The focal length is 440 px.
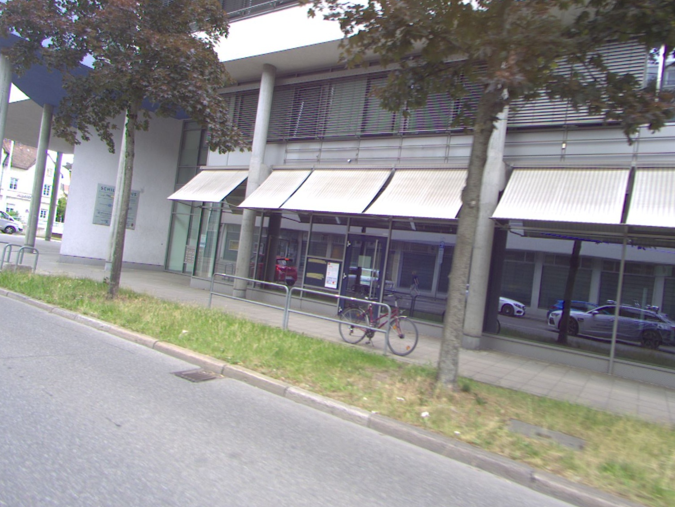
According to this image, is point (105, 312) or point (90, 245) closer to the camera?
point (105, 312)

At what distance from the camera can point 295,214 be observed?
44.9 feet

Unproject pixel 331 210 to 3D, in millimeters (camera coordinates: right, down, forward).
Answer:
(-131, -1034, 11211)

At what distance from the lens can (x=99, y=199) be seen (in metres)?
20.5

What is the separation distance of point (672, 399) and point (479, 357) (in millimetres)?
3265

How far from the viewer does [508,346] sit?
959cm

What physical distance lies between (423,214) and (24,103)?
75.9 ft

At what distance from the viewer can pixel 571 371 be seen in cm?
827

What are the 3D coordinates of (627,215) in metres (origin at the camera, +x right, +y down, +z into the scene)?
(5.95, -0.75, 8.67)

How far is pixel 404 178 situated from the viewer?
1108 centimetres

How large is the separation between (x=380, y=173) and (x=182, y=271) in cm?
1272

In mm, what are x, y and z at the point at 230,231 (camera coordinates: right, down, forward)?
(-3986, -781, 17136)

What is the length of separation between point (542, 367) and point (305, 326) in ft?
16.8

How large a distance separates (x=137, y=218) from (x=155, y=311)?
14063mm

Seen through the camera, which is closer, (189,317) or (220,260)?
(189,317)

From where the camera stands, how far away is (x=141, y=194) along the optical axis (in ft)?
70.0

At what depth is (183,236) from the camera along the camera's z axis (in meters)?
22.5

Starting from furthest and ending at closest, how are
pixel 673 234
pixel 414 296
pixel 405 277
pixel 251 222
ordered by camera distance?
pixel 405 277
pixel 414 296
pixel 251 222
pixel 673 234

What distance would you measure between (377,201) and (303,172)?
7.69 ft

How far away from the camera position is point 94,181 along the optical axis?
20.4 meters

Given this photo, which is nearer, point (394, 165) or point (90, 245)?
point (394, 165)

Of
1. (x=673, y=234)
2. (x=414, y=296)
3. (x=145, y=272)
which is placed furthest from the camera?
(x=145, y=272)

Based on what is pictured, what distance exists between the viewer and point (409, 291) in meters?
16.6
